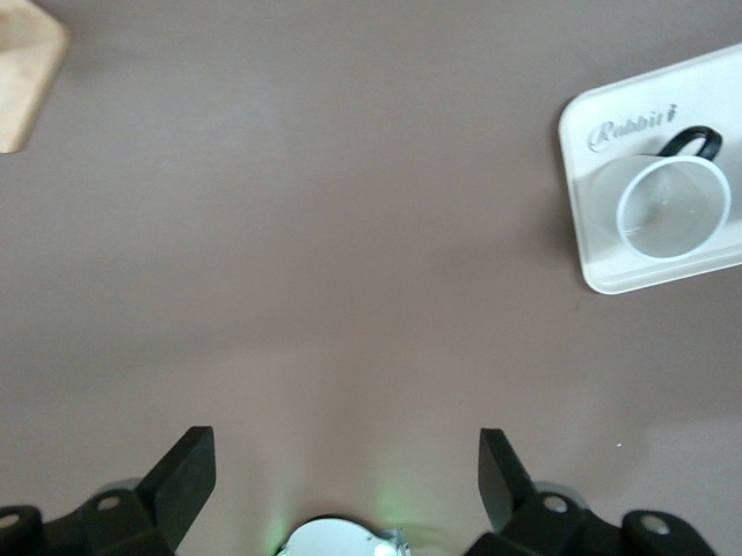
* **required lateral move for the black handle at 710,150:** right
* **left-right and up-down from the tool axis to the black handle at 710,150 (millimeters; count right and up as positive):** (303, 158)
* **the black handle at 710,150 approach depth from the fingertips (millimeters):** 240
